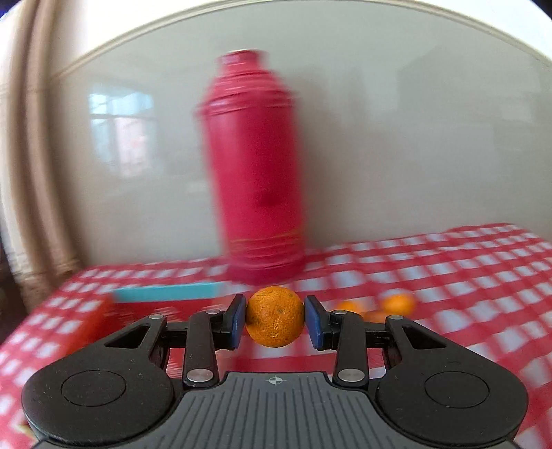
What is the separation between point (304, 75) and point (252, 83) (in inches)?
7.05

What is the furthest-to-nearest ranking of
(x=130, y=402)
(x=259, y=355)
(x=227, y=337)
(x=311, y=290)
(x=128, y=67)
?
(x=128, y=67) → (x=311, y=290) → (x=259, y=355) → (x=227, y=337) → (x=130, y=402)

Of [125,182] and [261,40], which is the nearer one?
[261,40]

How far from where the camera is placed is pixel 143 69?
404mm

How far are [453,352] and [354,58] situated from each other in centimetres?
51.3

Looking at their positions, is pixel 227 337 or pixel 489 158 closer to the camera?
pixel 227 337

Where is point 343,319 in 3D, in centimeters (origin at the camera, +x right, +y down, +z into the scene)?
(2.7, 3.2, 9.7)

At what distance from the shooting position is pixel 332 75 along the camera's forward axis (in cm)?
40.5

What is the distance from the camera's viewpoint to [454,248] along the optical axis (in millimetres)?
397

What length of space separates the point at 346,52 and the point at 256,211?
0.363 metres

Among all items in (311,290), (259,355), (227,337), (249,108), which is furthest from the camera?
(311,290)

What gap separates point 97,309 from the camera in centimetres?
25.2

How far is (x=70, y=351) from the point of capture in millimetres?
185

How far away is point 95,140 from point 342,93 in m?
0.545

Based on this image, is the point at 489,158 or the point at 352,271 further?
the point at 489,158

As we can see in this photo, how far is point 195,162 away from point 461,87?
60.5 centimetres

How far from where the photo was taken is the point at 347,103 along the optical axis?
1.389 ft

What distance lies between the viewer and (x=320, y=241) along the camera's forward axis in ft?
1.692

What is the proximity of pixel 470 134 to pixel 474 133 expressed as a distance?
1.7 centimetres

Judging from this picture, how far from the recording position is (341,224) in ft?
1.652

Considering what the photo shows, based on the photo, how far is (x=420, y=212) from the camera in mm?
487

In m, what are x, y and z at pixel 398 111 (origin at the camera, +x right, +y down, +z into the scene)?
(0.242, -0.251, 0.421)

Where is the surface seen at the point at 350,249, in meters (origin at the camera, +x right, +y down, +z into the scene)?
(0.136, 0.019, 0.456)
